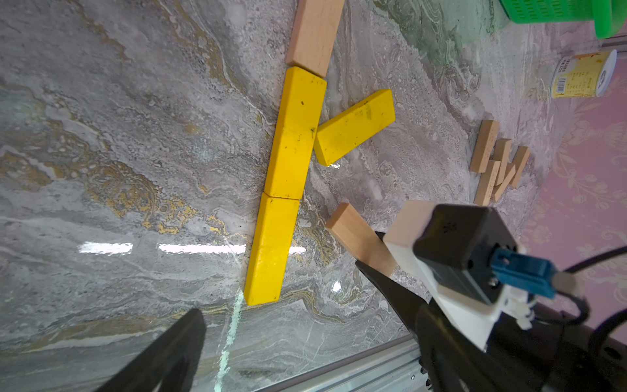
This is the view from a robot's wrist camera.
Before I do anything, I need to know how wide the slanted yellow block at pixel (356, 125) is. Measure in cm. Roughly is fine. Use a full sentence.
A grasp on the slanted yellow block at pixel (356, 125) requires a jaw opening of about 3 centimeters.
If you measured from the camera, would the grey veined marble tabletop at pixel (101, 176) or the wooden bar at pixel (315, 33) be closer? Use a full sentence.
For the grey veined marble tabletop at pixel (101, 176) versus the wooden bar at pixel (315, 33), closer to the camera is the grey veined marble tabletop.
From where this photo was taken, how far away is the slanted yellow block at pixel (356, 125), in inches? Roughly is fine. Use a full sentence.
Measured from the camera, the slanted yellow block at pixel (356, 125) is 8 inches away.
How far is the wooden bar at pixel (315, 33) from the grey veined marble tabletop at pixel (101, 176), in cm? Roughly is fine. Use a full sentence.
The distance of the wooden bar at pixel (315, 33) from the grey veined marble tabletop at pixel (101, 176) is about 16 centimeters.
